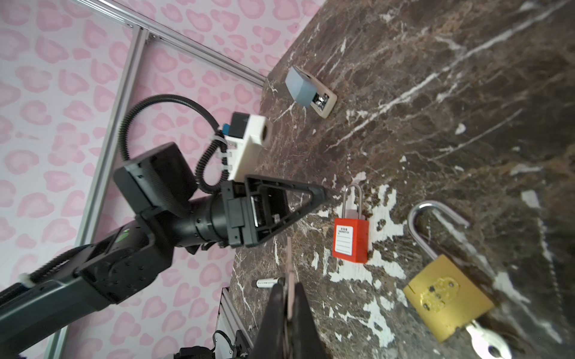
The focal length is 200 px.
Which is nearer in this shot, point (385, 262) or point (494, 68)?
point (494, 68)

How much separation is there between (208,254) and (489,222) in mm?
711

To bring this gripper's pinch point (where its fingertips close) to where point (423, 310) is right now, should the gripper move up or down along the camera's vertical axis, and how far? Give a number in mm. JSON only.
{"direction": "down", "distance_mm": 47}

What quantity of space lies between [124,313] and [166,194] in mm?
596

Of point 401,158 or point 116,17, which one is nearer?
point 401,158

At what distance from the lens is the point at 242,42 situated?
0.638 metres

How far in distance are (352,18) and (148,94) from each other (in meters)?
0.614

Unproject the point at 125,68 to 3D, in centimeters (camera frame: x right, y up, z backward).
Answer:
(-45.9, 29.9, -57.5)

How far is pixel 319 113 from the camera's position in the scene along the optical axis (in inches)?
13.95

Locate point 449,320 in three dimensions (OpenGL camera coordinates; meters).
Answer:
(0.118, -0.095, -0.145)

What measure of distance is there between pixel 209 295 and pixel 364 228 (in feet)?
2.137

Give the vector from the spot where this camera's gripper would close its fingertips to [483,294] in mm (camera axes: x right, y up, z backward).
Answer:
(135, -22, -41)

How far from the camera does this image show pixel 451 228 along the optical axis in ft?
0.547

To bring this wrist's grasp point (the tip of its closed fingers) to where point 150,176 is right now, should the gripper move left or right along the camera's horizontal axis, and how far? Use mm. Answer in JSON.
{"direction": "left", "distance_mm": 141}

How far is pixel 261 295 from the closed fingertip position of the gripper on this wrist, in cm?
39.7

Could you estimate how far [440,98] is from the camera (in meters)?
0.193

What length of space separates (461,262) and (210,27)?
756mm

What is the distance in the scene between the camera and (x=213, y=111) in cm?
71.8

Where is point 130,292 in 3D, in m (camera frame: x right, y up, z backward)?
(-0.177, -0.120, -0.229)

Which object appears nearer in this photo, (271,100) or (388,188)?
(388,188)

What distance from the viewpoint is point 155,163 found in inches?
8.26

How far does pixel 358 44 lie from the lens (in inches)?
12.46

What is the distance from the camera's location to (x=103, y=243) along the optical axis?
0.246 m

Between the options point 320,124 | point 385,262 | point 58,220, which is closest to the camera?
point 385,262

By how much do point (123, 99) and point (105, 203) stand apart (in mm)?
281

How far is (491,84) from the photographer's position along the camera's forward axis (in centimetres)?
16.2

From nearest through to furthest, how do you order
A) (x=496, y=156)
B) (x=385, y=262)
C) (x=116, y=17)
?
(x=496, y=156) < (x=385, y=262) < (x=116, y=17)
